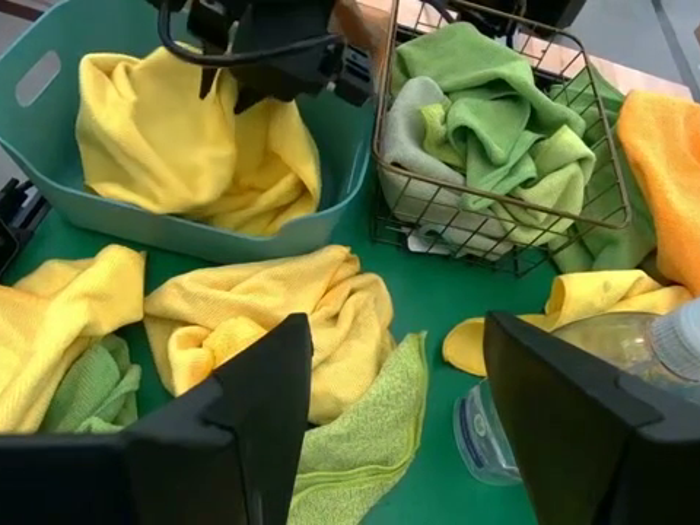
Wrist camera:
[request] Scanning the photo from its right edge to its left, does the centre come before or after the teal basket seen at 86,26?
[reply] before
[request] If I add a logo on one half, which half makes it overlap the yellow towel seen at 9,334, right or left?
[reply] left
